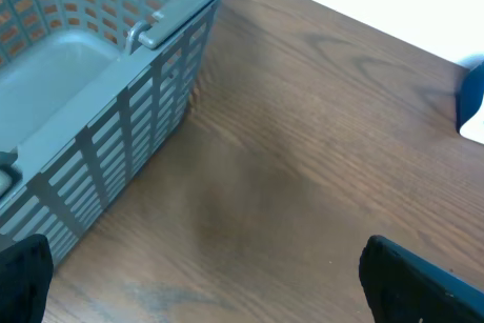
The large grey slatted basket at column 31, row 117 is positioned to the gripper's left.
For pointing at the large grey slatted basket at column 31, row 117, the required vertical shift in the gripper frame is down.
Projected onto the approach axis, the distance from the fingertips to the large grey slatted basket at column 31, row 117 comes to 33.0 cm.
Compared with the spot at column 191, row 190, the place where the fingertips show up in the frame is lower.
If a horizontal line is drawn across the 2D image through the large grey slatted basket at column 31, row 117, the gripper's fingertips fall below it.
